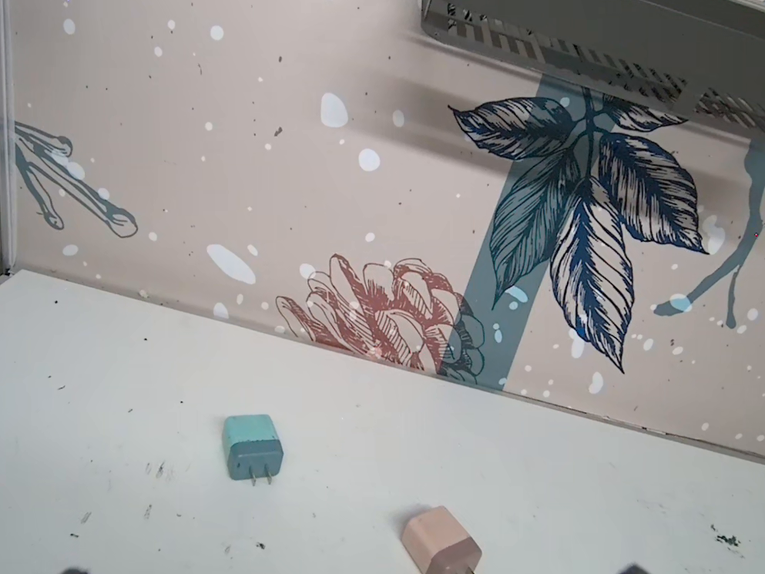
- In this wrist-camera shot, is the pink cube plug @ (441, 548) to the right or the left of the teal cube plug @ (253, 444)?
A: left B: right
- B
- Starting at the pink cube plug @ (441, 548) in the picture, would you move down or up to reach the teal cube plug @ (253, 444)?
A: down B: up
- B
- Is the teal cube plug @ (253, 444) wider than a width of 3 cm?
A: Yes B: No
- A
